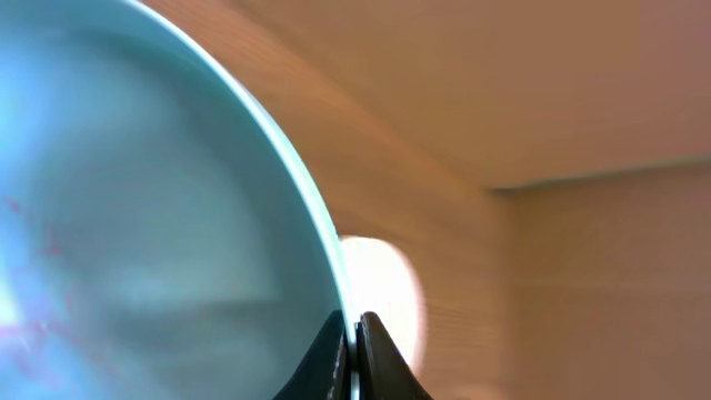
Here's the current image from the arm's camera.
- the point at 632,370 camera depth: 0.623 metres
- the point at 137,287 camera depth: 0.125 metres
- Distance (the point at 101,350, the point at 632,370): 0.801 metres
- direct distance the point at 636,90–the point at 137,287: 0.569 metres
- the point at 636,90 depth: 0.452 metres
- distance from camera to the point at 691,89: 0.442 metres
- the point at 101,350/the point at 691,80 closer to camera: the point at 101,350
